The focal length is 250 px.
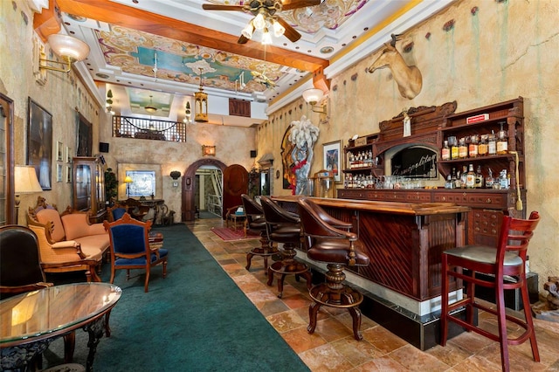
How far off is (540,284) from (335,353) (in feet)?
8.78

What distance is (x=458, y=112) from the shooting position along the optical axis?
11.7 feet

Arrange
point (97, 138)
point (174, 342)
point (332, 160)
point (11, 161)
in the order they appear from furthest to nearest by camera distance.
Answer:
point (97, 138) → point (332, 160) → point (11, 161) → point (174, 342)

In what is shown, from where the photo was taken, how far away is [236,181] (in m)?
10.7

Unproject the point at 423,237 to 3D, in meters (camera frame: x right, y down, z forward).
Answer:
(1.24, 0.44, 2.15)

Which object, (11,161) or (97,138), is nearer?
(11,161)

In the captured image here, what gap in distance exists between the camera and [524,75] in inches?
116

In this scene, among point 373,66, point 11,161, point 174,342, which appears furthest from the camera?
point 373,66

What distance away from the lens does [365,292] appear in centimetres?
263

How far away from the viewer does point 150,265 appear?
339 centimetres

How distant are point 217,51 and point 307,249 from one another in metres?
5.54

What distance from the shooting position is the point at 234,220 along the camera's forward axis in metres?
7.47

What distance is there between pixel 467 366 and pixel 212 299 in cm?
248

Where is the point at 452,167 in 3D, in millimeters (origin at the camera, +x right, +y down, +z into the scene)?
(2515, -274, 3645)

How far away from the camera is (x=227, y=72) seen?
7246 mm

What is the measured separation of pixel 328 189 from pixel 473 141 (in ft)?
10.6

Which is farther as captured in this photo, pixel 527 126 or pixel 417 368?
pixel 527 126

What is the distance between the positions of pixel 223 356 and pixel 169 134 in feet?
31.3

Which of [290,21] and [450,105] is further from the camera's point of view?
[290,21]

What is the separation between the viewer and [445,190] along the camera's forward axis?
3.37 metres

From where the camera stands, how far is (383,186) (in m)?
4.56

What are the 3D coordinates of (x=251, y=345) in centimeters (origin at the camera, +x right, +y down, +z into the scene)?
(-24, 136, 212)

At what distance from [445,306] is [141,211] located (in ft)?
25.4
